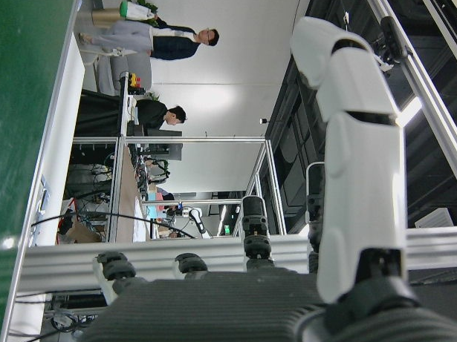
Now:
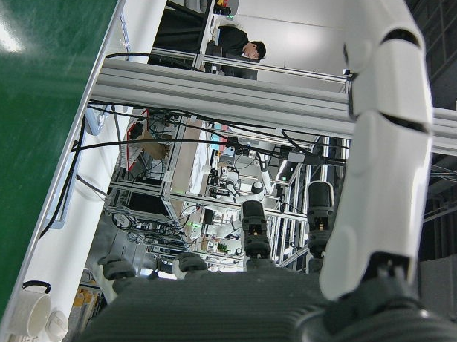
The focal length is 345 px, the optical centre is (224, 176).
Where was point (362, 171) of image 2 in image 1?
on the gripper
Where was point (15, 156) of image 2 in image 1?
out of view
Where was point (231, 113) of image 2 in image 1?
hidden
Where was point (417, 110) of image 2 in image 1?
moved
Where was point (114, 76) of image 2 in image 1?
[30, 268]
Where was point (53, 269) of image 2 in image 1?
out of view
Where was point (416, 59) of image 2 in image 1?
moved
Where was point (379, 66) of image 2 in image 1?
moved
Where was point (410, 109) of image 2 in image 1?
moved
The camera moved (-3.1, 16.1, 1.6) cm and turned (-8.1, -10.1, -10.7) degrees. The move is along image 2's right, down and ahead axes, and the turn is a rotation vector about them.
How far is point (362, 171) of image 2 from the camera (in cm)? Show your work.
Same point in image 1: it moves with the camera, so can't triangulate
Depth by eye ≈ 8.3 cm
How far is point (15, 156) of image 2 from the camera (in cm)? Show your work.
Same point in image 1: out of view, so can't triangulate
Depth by eye ≈ 24.0 cm
